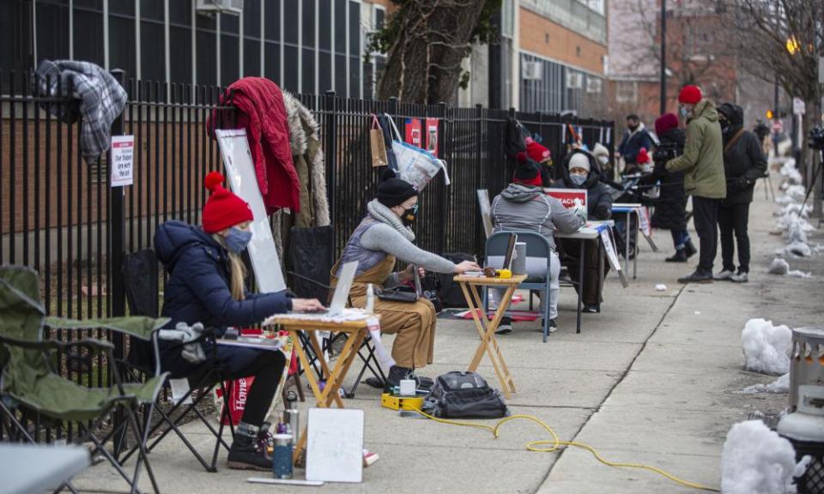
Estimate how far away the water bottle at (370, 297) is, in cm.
653.9
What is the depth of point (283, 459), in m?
6.113
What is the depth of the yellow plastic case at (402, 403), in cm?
788.3
